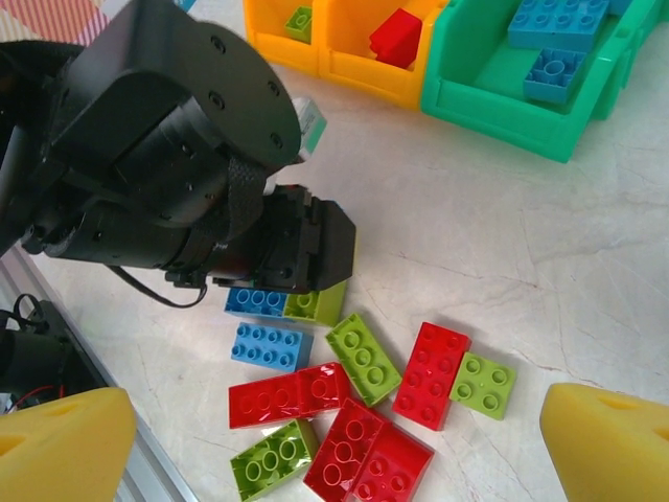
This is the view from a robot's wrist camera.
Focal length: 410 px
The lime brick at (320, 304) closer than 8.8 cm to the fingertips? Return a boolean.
False
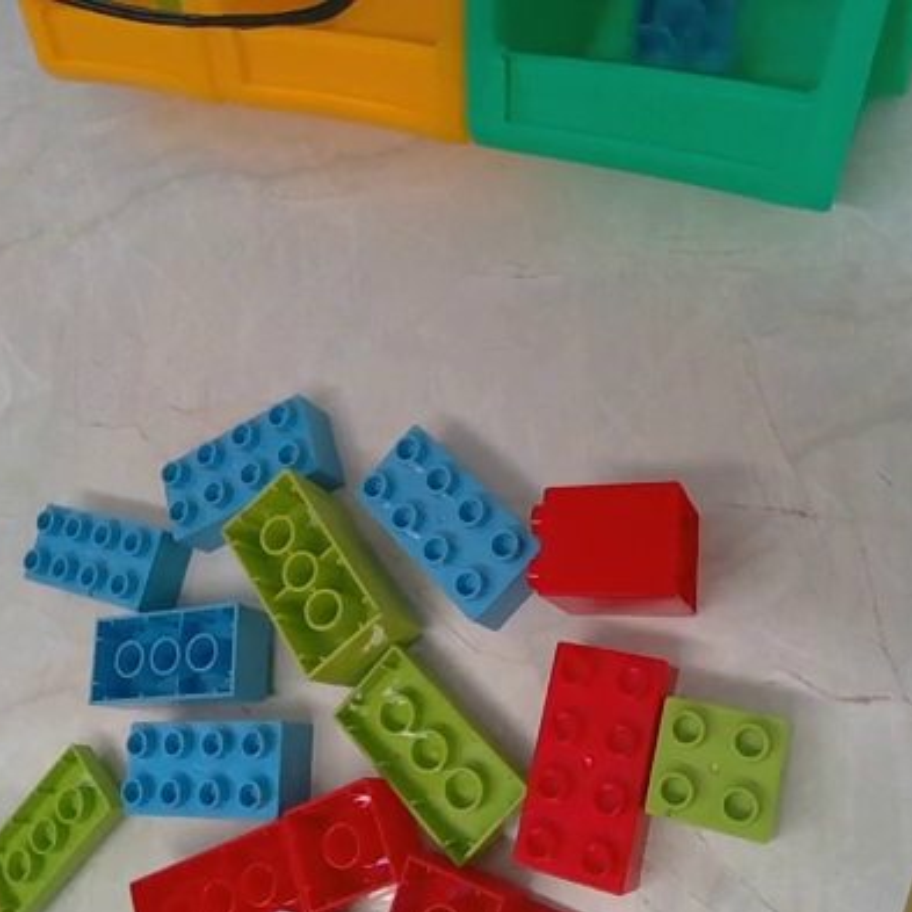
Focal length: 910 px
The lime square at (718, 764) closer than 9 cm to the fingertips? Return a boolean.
False
